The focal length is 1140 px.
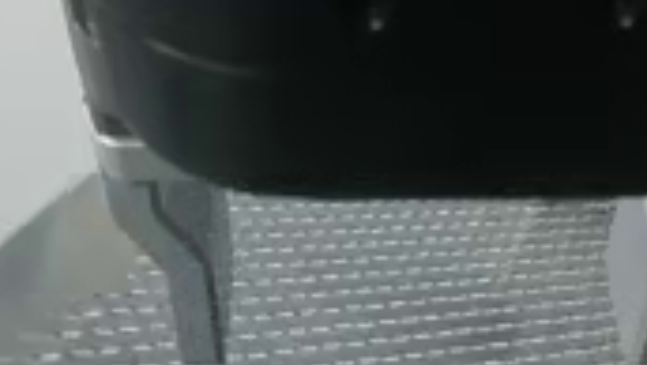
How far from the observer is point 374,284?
638 millimetres

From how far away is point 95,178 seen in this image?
0.651m

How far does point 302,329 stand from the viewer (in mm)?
582

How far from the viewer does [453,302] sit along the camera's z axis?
0.641 m

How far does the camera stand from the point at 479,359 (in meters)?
0.600

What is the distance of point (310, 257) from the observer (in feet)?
2.109

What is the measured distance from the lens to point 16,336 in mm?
517

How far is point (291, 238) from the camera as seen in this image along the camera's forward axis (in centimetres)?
65.4

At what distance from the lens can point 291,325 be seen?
581mm
